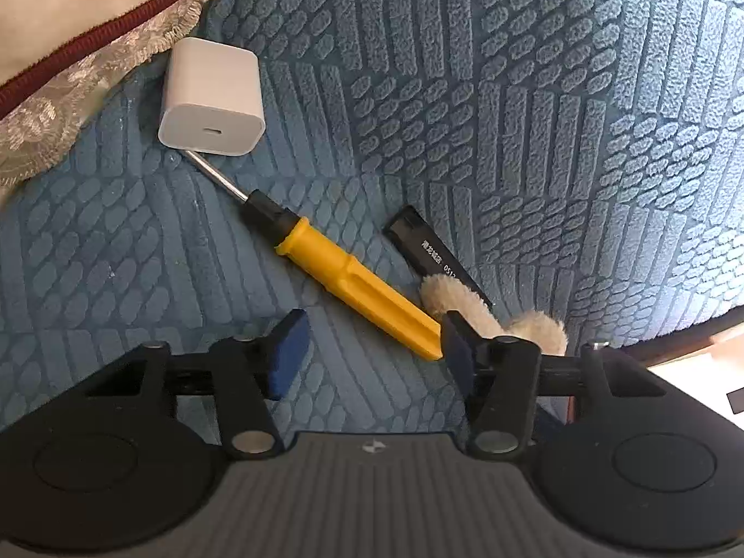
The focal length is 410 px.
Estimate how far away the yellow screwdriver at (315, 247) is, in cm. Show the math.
Actual span ~ 1.7 cm
Opposite edges: (301, 267), (324, 236)
Span in pixels = sqrt((324 - 301)**2 + (267 - 236)**2) = 39 px
Distance from the camera = focal length * actual span / span in pixels = 410 * 1.7 / 39 = 17.9 cm
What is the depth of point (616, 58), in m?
0.14
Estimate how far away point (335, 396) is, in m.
0.17
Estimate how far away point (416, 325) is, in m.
0.19
